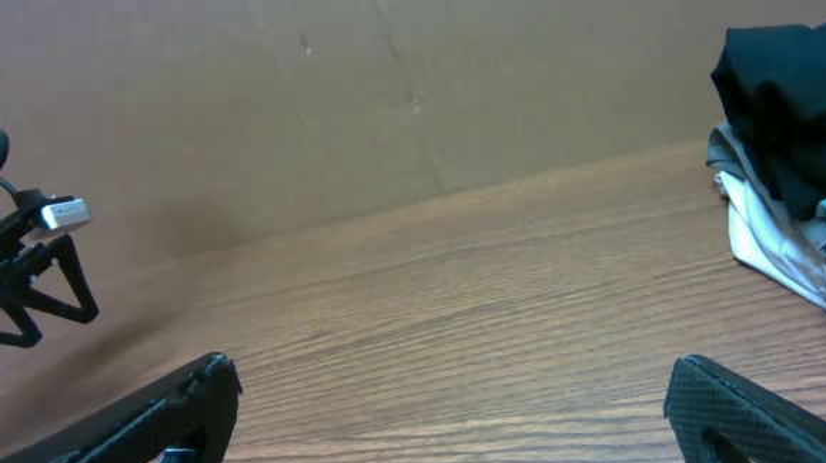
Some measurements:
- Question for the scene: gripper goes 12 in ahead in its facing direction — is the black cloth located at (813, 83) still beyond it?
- no
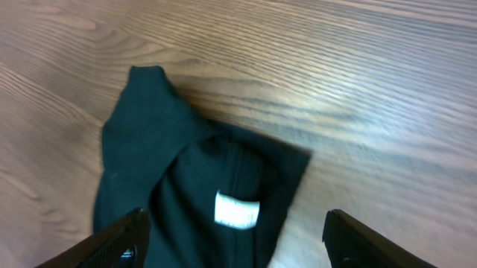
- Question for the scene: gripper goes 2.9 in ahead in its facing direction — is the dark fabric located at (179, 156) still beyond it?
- yes
